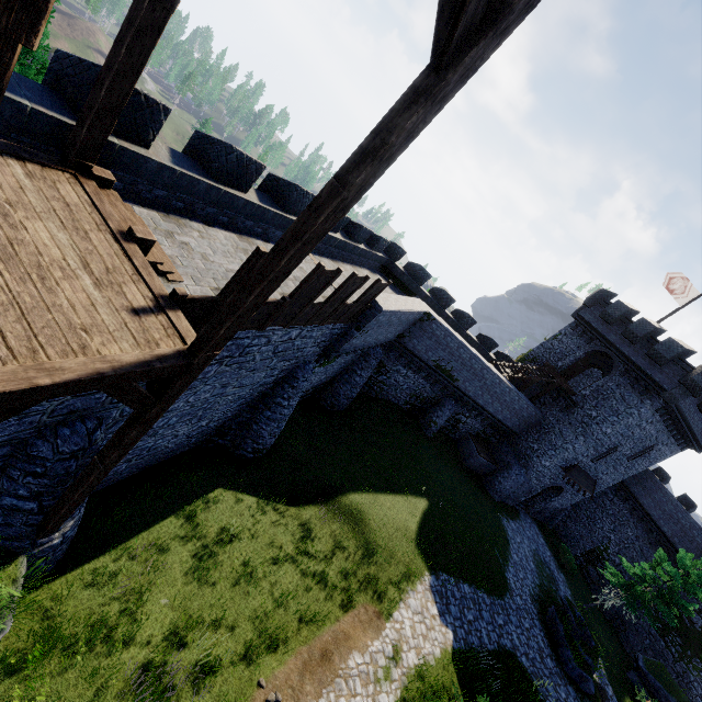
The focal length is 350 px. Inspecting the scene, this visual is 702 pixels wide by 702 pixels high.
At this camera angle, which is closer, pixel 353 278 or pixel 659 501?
pixel 353 278

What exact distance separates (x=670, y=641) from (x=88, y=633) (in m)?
40.7

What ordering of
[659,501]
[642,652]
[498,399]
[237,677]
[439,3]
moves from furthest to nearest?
[659,501] > [642,652] > [498,399] > [237,677] > [439,3]

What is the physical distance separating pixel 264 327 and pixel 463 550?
59.0ft

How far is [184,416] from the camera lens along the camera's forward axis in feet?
34.3

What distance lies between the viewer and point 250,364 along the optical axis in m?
10.3

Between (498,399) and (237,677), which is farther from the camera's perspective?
(498,399)

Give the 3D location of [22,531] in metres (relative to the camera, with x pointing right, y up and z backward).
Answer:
(-6.53, -3.58, -6.97)

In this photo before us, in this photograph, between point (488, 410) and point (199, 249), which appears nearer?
point (199, 249)

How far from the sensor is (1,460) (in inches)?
244

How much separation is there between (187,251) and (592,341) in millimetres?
32358

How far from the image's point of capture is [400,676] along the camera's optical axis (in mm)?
11516

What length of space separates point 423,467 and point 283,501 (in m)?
10.9

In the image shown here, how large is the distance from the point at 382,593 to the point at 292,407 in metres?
8.15

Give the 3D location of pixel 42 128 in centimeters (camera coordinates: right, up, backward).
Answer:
(-495, 356, -563)

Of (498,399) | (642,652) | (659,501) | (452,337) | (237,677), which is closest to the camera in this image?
(237,677)

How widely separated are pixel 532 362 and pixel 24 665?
34938 millimetres

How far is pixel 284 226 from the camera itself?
1191 cm

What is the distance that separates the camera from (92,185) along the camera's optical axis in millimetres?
5715

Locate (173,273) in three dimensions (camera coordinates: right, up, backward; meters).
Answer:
(-3.36, 1.47, -6.66)

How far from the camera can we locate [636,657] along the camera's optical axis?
84.7 ft

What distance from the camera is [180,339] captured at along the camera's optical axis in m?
5.03

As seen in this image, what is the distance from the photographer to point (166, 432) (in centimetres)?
1062
